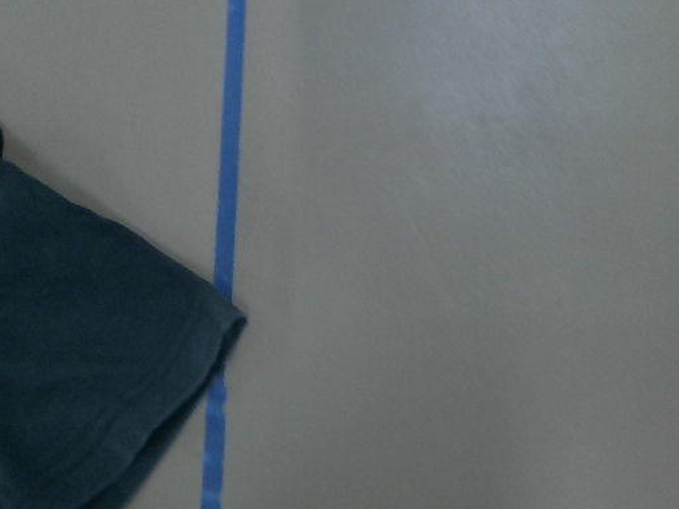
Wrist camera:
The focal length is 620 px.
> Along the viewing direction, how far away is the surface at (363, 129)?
That's 11.9 in.
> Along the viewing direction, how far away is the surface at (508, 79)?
That's 11.5 in.
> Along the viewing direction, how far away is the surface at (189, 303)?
That's 11.9 in.
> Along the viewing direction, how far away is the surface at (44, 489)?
That's 11.7 in.
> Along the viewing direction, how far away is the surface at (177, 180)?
That's 12.4 in.
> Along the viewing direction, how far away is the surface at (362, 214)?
That's 11.6 in.
